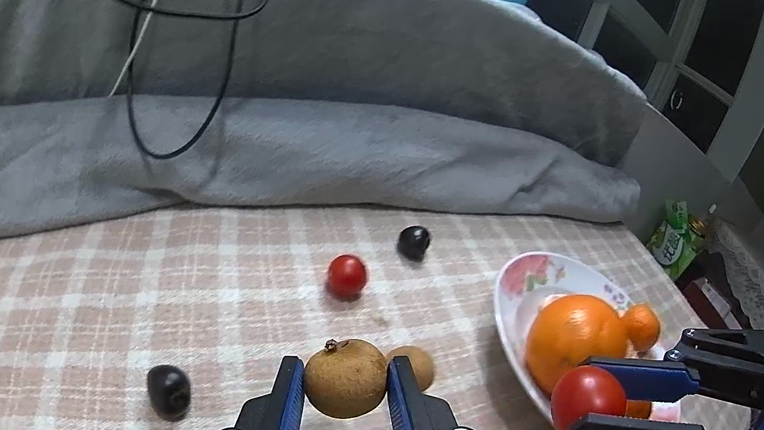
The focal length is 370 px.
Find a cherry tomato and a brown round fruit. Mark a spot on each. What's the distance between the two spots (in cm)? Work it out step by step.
Cherry tomato: pixel (585, 389), depth ≈ 11.2 cm
Brown round fruit: pixel (345, 378), depth ≈ 10.9 cm
Offset in the image plane ≈ 8.9 cm
Depth offset = 11.2 - 10.9 = 0.3 cm
Distance = sqrt(offset in the image plane^2 + depth offset^2) = sqrt(8.9^2 + 0.3^2) = 8.9 cm
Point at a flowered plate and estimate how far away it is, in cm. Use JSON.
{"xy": [531, 279], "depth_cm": 25.4}
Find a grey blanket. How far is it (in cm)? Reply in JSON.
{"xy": [399, 22], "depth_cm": 25.0}
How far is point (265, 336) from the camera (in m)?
0.197
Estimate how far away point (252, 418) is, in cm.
8.9
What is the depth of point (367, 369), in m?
0.111
